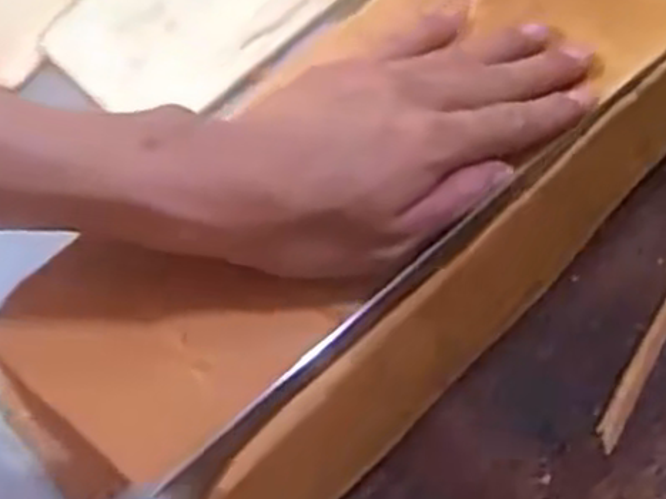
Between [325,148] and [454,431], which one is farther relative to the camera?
[454,431]

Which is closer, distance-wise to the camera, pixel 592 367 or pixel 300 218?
pixel 300 218

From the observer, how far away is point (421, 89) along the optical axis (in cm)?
39.8

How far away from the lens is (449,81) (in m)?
0.409

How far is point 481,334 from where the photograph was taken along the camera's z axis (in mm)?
472

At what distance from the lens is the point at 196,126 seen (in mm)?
393

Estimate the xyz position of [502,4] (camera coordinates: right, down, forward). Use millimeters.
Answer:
(79, -114, 475)

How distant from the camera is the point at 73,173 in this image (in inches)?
14.53

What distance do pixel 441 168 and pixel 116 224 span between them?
122 millimetres

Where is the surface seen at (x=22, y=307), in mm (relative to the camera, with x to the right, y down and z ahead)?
(-120, 22, 404)

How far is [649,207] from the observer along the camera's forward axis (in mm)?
533

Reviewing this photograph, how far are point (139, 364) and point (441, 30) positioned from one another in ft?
0.625

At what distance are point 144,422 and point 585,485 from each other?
214mm

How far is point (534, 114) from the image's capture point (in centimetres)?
41.4

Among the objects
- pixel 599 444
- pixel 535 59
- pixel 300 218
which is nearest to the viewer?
pixel 300 218

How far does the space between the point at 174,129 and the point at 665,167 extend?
0.284 meters

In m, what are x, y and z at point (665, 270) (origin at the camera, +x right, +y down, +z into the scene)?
(0.170, 0.011, 0.518)

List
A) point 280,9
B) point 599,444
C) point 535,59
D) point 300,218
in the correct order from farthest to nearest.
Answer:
1. point 280,9
2. point 599,444
3. point 535,59
4. point 300,218

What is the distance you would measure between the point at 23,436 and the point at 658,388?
12.35 inches

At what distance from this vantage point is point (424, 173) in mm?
381

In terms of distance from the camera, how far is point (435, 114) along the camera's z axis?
39.0 centimetres

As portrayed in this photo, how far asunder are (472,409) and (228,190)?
188 millimetres

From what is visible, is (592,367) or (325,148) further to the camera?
(592,367)
